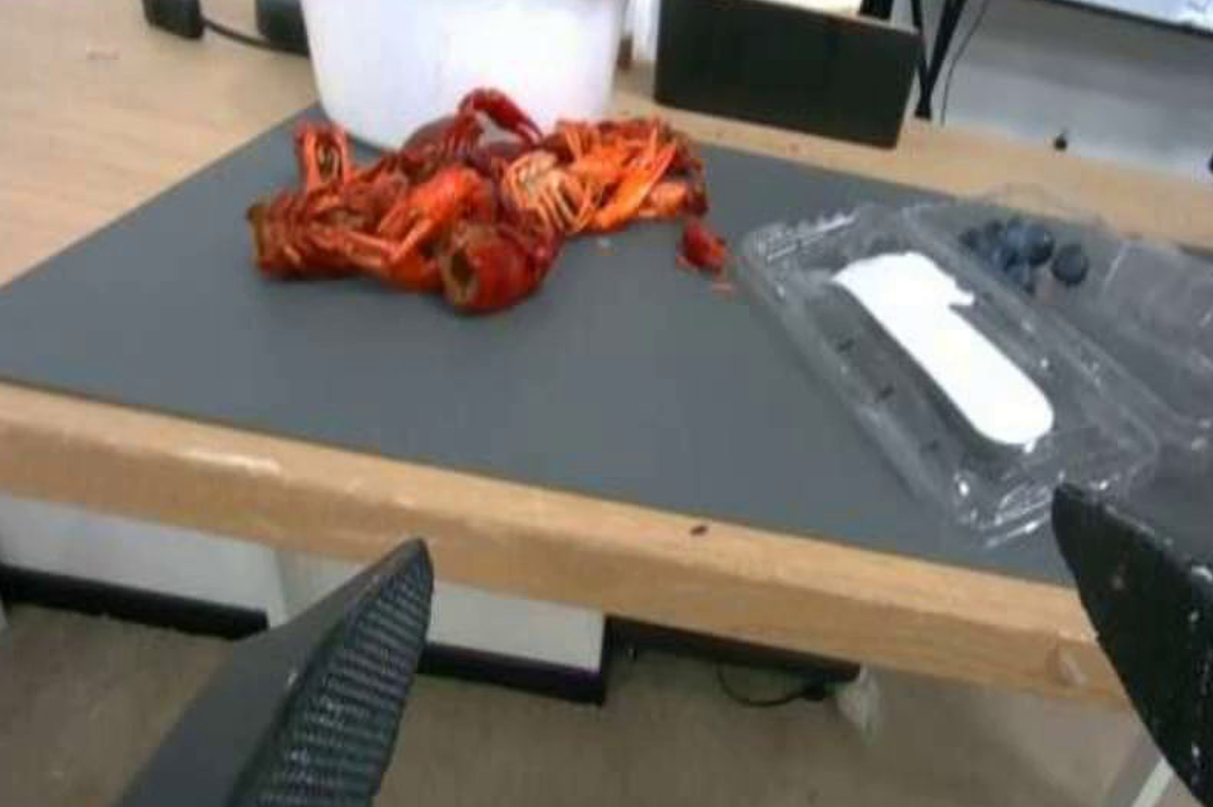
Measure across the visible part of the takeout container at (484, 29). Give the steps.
Actual size ≈ 18.6 cm
Edge pixels: (307, 29), (622, 29)
Apparent size = 622 - 307 = 315 px
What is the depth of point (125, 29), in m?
0.569
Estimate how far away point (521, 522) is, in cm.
23.6
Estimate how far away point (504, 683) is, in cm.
118.9
